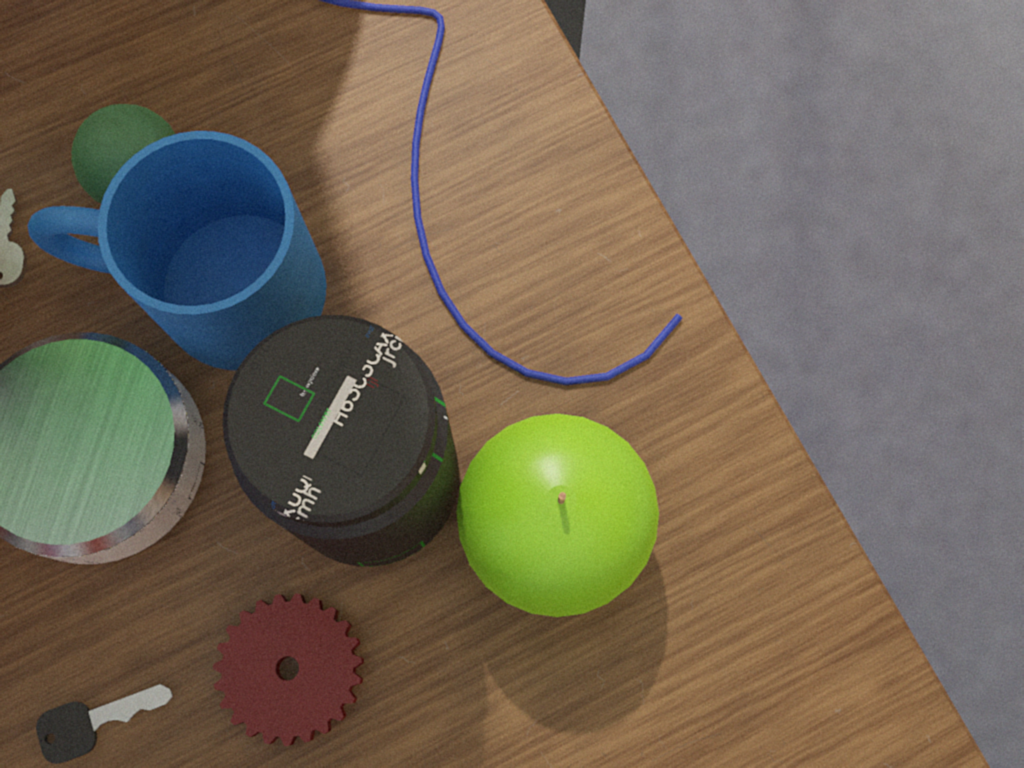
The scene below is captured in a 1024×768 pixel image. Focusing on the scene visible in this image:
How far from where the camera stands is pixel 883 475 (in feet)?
3.506

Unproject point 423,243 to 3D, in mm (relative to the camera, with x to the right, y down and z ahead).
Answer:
(-36, -58, 491)

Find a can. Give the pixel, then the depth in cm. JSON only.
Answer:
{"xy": [94, 449], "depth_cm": 43.7}

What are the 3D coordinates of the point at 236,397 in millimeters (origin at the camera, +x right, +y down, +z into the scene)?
(-83, 4, 359)

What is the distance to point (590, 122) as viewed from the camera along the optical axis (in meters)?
0.508

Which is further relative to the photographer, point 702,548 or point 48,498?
point 702,548

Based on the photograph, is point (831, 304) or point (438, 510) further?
point (831, 304)

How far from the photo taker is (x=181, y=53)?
1.690ft

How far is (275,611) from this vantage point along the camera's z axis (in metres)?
0.449

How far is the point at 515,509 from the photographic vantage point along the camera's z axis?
0.402 metres

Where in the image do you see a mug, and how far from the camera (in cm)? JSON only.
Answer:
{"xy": [198, 243], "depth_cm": 49.0}

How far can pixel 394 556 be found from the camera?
0.440 m

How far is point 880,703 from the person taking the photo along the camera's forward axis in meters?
0.450

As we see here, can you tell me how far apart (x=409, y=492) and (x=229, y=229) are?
18.1 centimetres

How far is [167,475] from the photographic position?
0.436 m

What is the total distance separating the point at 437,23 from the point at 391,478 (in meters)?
0.246

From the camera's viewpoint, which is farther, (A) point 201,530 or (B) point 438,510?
(A) point 201,530

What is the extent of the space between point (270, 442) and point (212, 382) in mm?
134

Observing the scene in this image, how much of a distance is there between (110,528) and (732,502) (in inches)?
9.24
